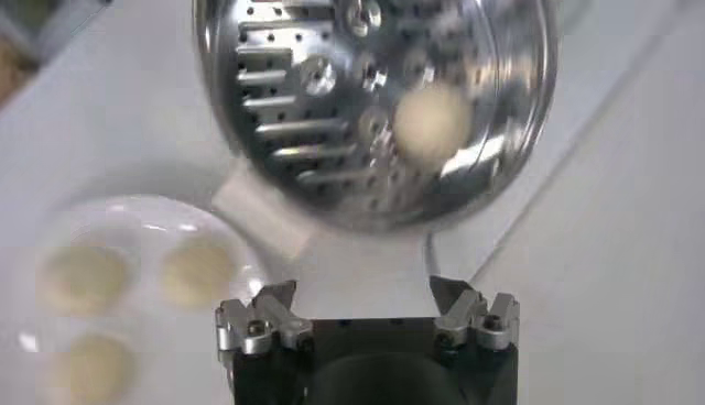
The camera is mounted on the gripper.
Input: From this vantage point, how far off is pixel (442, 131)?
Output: 32.5 cm.
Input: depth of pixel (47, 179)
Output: 40.9 cm.
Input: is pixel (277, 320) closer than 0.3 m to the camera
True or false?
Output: True.
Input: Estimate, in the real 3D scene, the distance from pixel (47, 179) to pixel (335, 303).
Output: 37.4 cm.
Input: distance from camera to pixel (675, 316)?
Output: 67.1 cm.
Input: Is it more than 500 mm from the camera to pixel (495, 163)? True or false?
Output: False.
